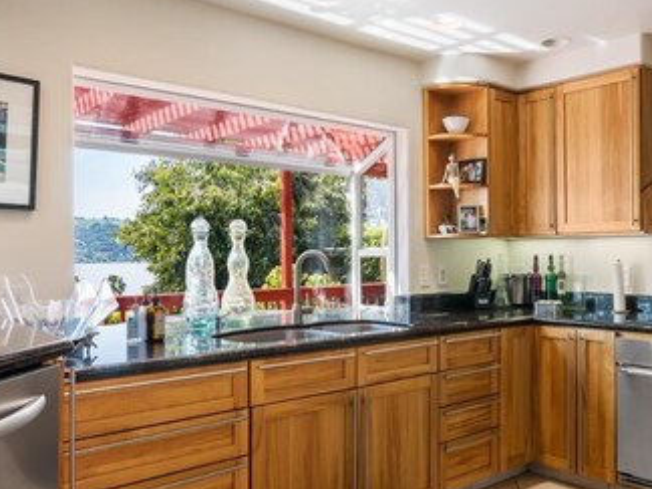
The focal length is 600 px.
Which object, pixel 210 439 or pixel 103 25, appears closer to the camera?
pixel 210 439

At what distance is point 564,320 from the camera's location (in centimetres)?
303

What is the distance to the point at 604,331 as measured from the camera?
2857 millimetres

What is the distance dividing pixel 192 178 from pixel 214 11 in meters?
0.81

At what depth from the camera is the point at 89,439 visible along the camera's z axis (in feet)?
6.28

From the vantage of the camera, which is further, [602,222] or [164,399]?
[602,222]

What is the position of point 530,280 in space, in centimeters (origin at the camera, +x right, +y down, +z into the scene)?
(133, 24, 373)

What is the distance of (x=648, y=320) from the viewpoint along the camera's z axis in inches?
112

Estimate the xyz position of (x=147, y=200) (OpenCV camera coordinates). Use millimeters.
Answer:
(-837, -213, 3041)

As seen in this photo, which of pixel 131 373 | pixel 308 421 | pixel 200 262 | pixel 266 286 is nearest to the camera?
pixel 131 373

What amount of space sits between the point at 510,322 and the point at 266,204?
149 centimetres

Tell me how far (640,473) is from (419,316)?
1.33 metres

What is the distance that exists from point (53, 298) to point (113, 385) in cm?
69

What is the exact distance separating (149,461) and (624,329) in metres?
2.17

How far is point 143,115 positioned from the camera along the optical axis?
2.88 m

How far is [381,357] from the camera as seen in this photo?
261cm

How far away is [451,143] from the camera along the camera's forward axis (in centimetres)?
378

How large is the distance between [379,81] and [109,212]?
64.4 inches

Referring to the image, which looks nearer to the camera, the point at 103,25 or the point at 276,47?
the point at 103,25

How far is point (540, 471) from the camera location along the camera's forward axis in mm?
3238

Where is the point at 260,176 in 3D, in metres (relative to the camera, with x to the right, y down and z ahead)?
(-0.34, -0.38, 3.38)

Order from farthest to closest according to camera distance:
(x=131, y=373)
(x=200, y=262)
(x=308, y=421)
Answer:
(x=200, y=262)
(x=308, y=421)
(x=131, y=373)

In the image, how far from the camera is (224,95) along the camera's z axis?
2.91 m
